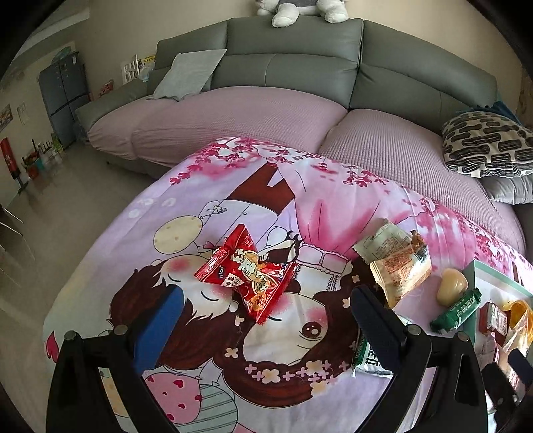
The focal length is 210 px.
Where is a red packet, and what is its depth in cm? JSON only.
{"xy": [234, 265], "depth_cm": 18.2}
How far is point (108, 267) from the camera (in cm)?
21.3
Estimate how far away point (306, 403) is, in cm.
13.6
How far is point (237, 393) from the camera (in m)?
0.14
